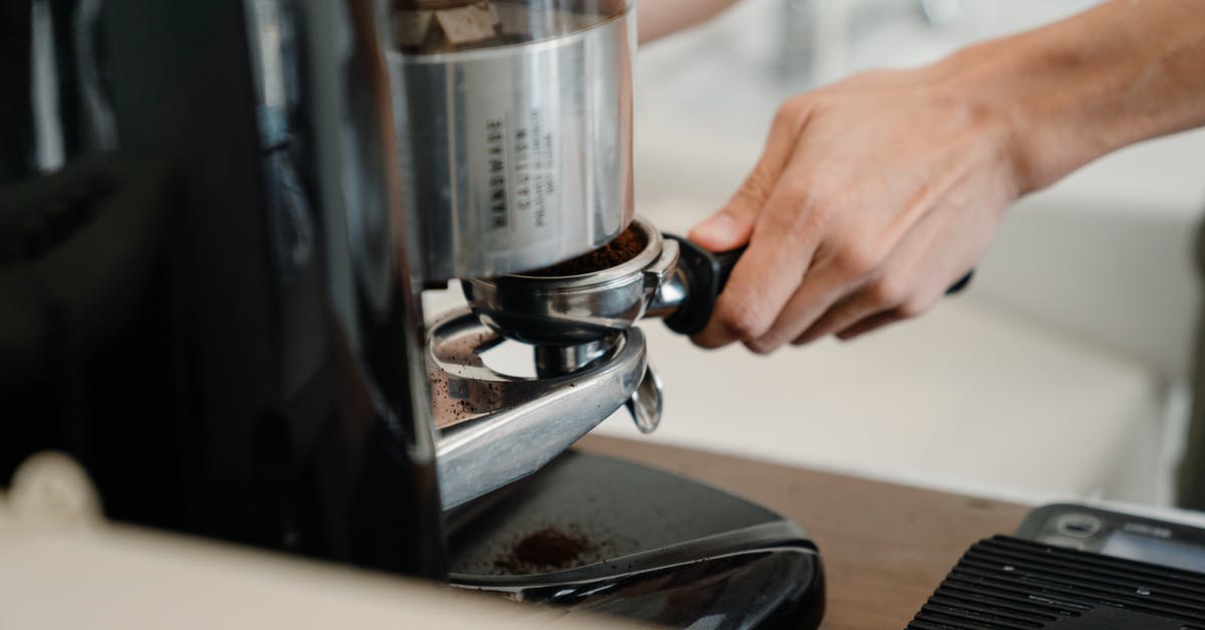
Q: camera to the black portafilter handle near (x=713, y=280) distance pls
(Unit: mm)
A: 659 mm.
